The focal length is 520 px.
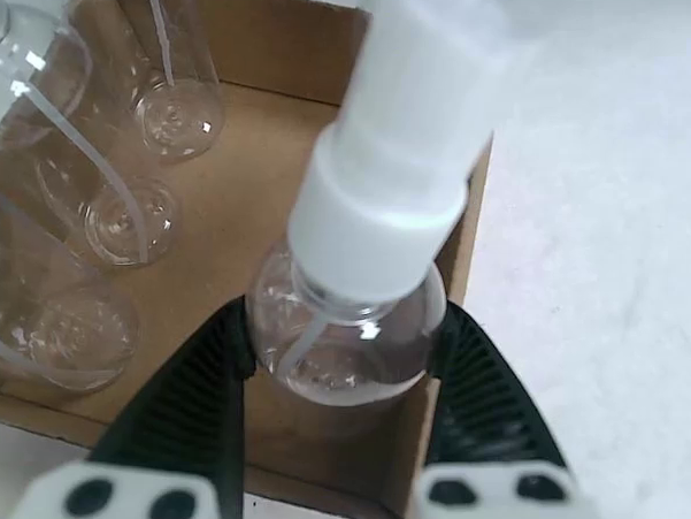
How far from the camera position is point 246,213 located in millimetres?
212

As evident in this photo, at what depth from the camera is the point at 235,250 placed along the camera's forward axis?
0.206 m

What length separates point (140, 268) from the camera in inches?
7.97

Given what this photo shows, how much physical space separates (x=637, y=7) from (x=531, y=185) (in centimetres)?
13.3

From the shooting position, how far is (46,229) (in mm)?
193

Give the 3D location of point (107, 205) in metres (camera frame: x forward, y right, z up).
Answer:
(0.210, -0.096, 0.022)

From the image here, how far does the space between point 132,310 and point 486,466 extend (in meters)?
0.154

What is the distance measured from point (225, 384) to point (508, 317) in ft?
0.433

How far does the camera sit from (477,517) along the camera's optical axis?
0.071 m

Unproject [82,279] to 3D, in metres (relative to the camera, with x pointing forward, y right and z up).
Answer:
(0.195, -0.099, -0.007)

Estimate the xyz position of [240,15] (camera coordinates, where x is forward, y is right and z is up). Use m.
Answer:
(0.191, -0.038, 0.089)

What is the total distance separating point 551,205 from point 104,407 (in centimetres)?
19.3

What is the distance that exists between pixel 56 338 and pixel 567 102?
241 mm

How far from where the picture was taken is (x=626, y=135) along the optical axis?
24.1cm

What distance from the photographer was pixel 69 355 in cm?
18.5

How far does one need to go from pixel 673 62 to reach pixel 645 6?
0.130 feet

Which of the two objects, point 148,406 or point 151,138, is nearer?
point 148,406

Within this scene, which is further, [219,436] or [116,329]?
[116,329]

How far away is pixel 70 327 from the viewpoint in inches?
7.44

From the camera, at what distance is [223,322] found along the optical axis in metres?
0.121

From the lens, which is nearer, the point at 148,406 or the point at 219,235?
the point at 148,406
